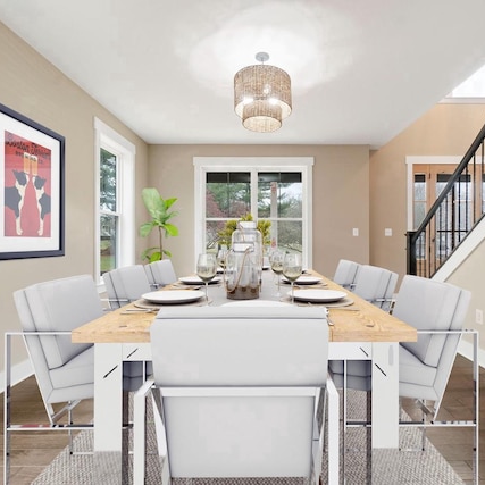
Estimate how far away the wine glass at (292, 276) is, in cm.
163.1
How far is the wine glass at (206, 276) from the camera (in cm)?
174.3
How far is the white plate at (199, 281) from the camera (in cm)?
229.9
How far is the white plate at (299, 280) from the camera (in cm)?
220.3
